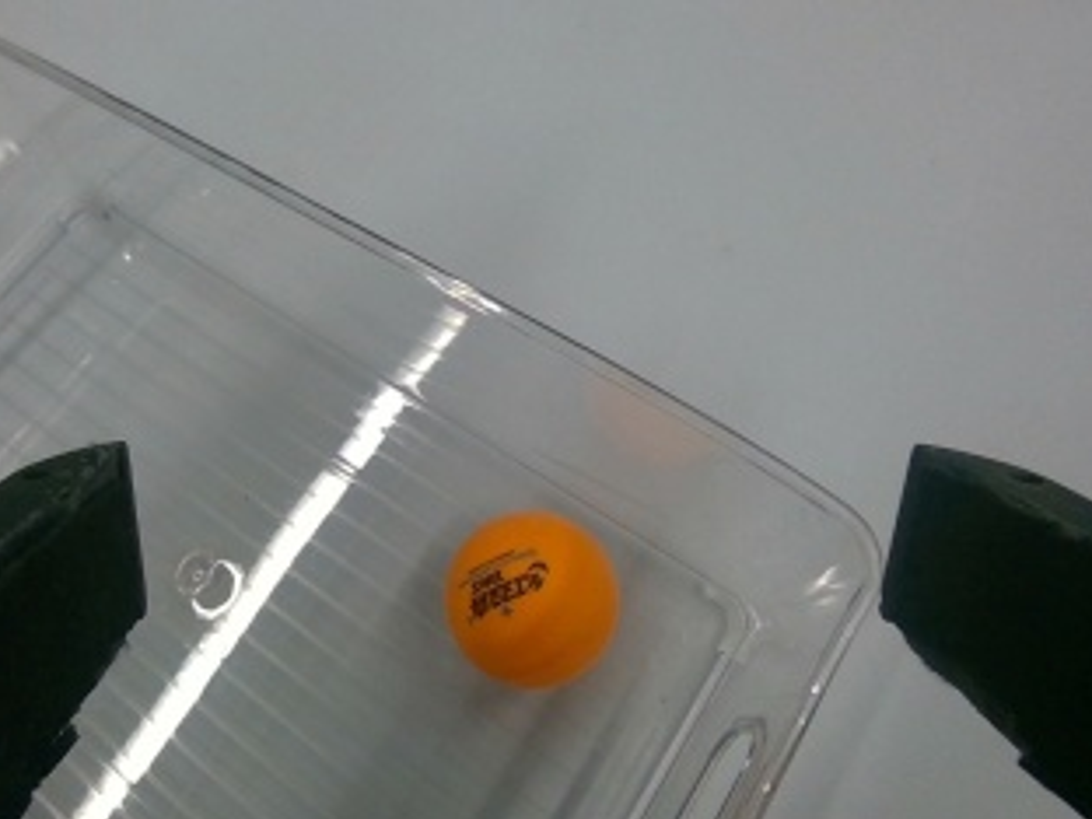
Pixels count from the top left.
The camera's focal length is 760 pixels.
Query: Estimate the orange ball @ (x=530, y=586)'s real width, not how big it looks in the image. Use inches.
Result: 1.5 inches
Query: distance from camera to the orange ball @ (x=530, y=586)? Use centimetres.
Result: 16.2 centimetres
